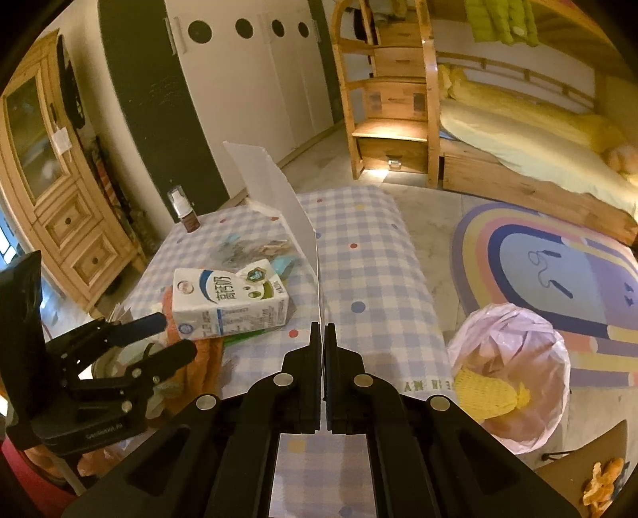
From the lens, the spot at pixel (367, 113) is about 132.0 centimeters away.
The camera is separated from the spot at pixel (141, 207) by 108.8 centimeters.
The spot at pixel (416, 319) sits 23.4 centimeters from the camera.
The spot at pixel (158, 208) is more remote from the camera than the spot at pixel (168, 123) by 19.3 centimeters.
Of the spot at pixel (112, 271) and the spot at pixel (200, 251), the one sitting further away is the spot at pixel (112, 271).
